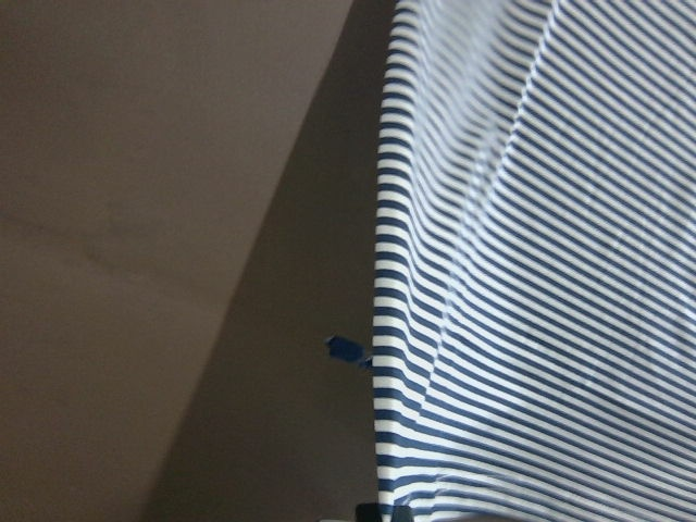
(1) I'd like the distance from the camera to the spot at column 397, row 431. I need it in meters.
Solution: 0.170
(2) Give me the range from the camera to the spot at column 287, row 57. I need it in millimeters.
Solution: 217
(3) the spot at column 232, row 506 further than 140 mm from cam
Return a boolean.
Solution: True
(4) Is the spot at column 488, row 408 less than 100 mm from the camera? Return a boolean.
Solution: False
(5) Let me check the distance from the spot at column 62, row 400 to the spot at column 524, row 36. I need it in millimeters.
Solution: 267
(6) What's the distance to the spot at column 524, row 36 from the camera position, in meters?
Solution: 0.245
